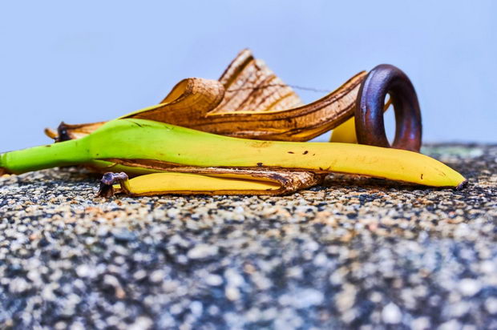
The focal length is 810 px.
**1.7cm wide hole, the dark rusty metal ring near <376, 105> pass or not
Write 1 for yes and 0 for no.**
0

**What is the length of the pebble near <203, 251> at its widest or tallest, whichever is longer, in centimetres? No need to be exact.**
~1cm.

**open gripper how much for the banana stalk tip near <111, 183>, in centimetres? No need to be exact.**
~1cm.

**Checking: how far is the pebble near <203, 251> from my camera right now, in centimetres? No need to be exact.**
~29cm.

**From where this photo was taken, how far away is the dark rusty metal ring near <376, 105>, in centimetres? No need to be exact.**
~37cm.

